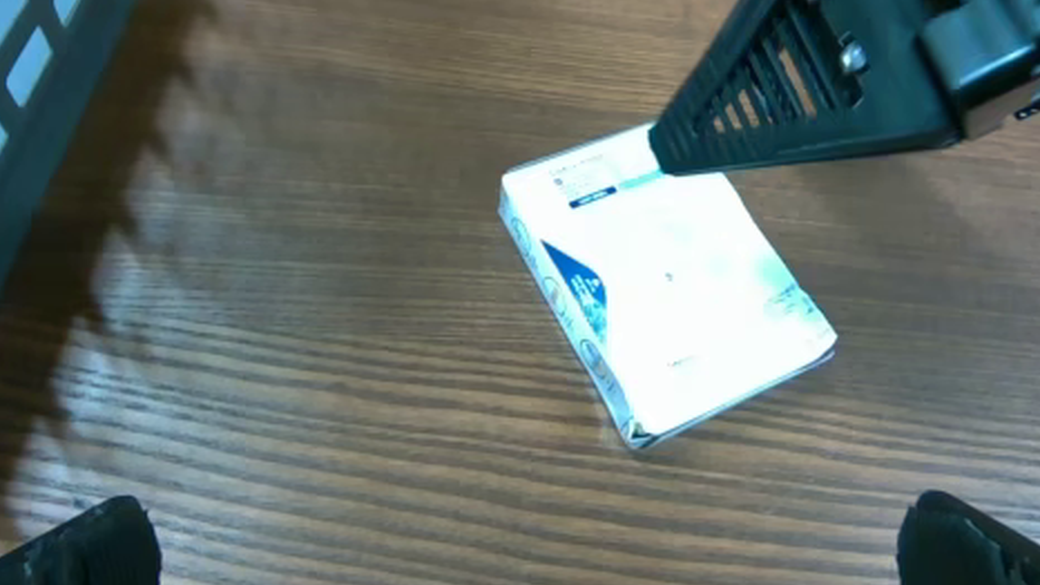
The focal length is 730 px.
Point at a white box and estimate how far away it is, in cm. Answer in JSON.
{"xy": [692, 320], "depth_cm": 24.6}
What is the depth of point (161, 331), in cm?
25.0
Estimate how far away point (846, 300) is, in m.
0.283
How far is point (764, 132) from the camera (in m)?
0.192
